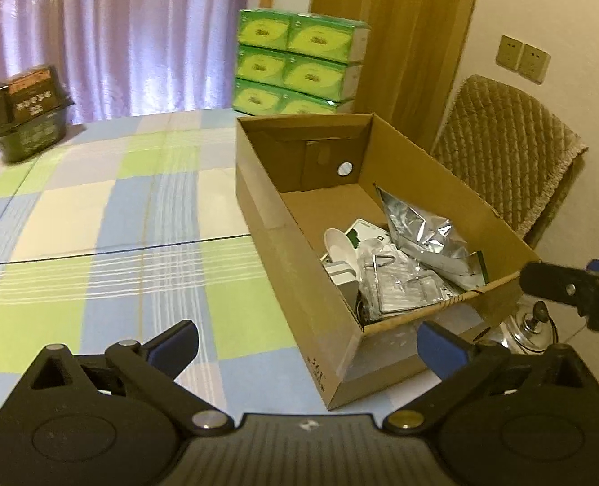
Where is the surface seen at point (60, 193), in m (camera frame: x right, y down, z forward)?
(-0.401, -0.083, 0.456)

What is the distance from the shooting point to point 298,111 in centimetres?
66.7

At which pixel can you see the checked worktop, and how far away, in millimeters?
(91, 234), 401 millimeters

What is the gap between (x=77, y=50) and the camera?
1.072 metres

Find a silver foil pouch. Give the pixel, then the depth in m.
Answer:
(424, 234), 0.363 m

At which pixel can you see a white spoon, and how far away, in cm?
[341,247], 35.9 cm

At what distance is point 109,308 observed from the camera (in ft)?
1.061

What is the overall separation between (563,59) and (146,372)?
0.928 m

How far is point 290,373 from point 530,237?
2.420 feet

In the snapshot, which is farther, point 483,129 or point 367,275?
point 483,129

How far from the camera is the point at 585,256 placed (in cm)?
57.8

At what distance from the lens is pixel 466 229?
351 millimetres

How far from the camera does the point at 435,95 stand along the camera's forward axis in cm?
91.7

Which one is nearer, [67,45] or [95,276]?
[95,276]

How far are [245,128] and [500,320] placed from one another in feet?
1.269

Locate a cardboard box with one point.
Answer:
(280, 243)

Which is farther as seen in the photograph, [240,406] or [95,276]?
[95,276]

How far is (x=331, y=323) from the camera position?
0.741 ft

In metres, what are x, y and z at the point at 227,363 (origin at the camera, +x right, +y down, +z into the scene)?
(-0.069, 0.114, 0.300)

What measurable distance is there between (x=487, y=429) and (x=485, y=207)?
1.049ft

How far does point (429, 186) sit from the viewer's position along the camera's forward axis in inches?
15.72
